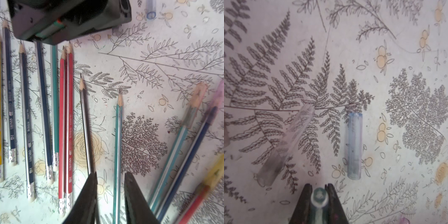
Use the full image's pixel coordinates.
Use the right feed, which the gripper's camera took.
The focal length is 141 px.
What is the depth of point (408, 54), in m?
0.126
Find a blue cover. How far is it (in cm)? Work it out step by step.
Location: (354, 146)
Edges: (354, 180), (355, 112)
Size in the image = sqrt((355 - 354)**2 + (180 - 112)**2) = 68 px
Physical size ~ 4.5 cm
Depth = focal length * physical size / size in the image = 141 * 4.5 / 68 = 9.3 cm
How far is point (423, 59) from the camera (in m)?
0.137
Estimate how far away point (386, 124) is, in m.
0.124
